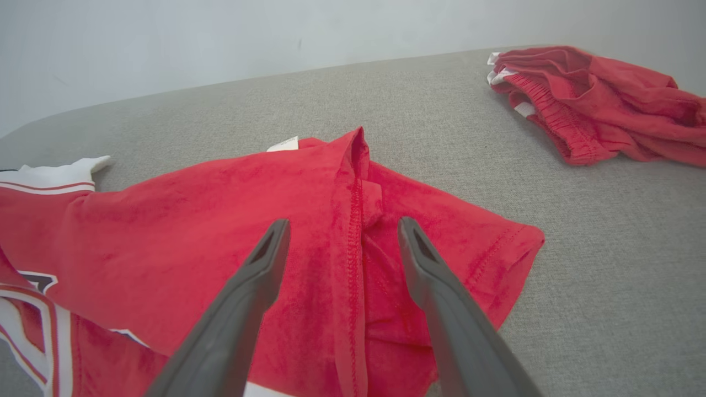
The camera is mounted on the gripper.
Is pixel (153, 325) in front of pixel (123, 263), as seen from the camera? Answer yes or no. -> yes
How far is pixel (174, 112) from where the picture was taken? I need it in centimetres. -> Depth: 33.8 cm.
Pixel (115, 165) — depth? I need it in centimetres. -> The camera is 27.0 cm from pixel (115, 165).
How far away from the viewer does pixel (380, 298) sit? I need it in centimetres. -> About 15.4 cm from the camera.
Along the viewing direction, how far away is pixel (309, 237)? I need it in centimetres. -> The camera is 16.1 cm from pixel (309, 237).
